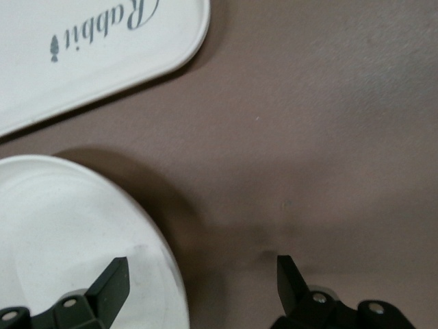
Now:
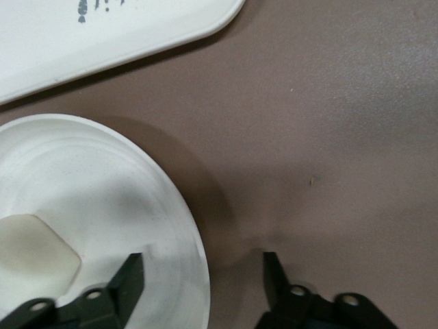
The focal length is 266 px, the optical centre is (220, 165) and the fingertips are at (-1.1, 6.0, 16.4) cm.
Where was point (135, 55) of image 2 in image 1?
[105, 93]
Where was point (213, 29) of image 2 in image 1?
[177, 65]
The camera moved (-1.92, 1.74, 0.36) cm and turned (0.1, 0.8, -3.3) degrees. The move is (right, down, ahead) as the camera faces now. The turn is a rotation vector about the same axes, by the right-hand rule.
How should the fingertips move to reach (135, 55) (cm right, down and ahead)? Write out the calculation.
In image 1: (105, 93)
Lens distortion: small
With the camera's turn undone = (105, 93) rotated by (-0.1, -0.8, 3.3) degrees = (105, 86)
Disparity in y = 86 - 55 = 31 px
Pixels from centre = 86 - 165 = -79 px
Depth = (focal length * move down - pixels from centre * move ahead) / disparity = (266 * 1.74 - (-79) * 0.36) / 31 = (462.84 - (-28.44)) / 31 = 491.28 / 31 = 15.8 cm
Right of the camera = (x - centre x) * depth / focal length = (135 - 220) * 15.8 / 266 = -5.0 cm
Down from the camera = (y - centre y) * depth / focal length = (55 - 165) * 15.8 / 266 = -6.5 cm
From the fingertips = (right, down, depth) - fingertips = (-5.0, -6.5, 15.8) - (-1.1, 6.0, 16.4) = (-3.9, -12.5, -0.6) cm
Would the fingertips close on that exact spot? no
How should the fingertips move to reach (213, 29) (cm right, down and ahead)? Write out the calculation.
In image 1: (177, 65)
Lens distortion: small
With the camera's turn undone = (177, 65) rotated by (-0.1, -0.8, 3.3) degrees = (179, 63)
Disparity in x = 179 - 213 = -34 px
Pixels from centre = 179 - 220 = -41 px
Depth = (focal length * move right - pixels from centre * move ahead) / disparity = (266 * (-1.92) - (-41) * 0.36) / (-34) = (-510.72 - (-14.76)) / (-34) = -495.96 / (-34) = 14.6 cm
Right of the camera = (x - centre x) * depth / focal length = (213 - 220) * 14.6 / 266 = -0.4 cm
Down from the camera = (y - centre y) * depth / focal length = (29 - 165) * 14.6 / 266 = -7.5 cm
From the fingertips = (right, down, depth) - fingertips = (-0.4, -7.5, 14.6) - (-1.1, 6.0, 16.4) = (0.7, -13.5, -1.8) cm
Would the fingertips close on that exact spot? no
